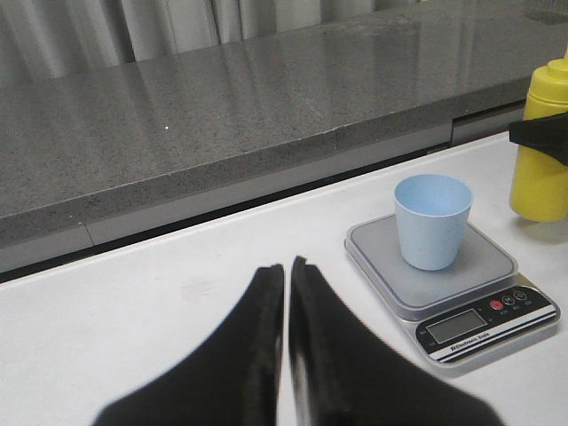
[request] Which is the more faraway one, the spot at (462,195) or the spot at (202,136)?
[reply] The spot at (202,136)
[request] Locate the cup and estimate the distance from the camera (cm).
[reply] (431,219), 41.1 cm
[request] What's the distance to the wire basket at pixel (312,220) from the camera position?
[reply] Not in the image
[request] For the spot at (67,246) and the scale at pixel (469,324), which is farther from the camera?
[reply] The spot at (67,246)
